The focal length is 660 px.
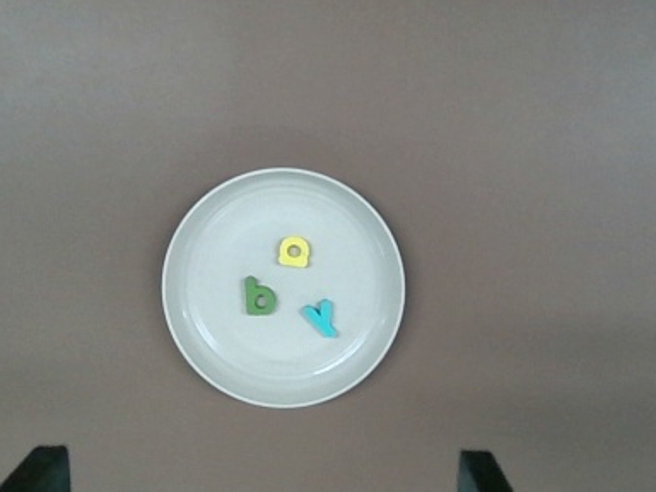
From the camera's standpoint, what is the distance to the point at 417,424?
1.903 ft

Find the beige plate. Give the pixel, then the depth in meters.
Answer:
(210, 241), 0.552 meters

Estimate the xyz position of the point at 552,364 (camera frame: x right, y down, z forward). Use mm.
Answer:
(192, 101, 573)

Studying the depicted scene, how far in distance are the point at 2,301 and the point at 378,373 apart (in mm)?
332

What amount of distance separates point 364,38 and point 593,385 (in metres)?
0.354

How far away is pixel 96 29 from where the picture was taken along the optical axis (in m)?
0.540

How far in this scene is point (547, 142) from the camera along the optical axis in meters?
0.550

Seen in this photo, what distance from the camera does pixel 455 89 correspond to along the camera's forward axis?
0.545 meters

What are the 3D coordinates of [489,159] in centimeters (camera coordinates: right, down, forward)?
(13.4, -7.2, 55.2)

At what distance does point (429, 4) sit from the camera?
21.12 inches

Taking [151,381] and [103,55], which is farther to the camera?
[151,381]

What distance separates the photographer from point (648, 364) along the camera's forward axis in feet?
1.880

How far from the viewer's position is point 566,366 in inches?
22.57

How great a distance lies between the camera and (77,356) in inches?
22.63

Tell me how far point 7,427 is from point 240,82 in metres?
0.367

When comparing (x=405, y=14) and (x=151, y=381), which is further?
(x=151, y=381)

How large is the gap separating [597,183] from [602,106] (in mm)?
64
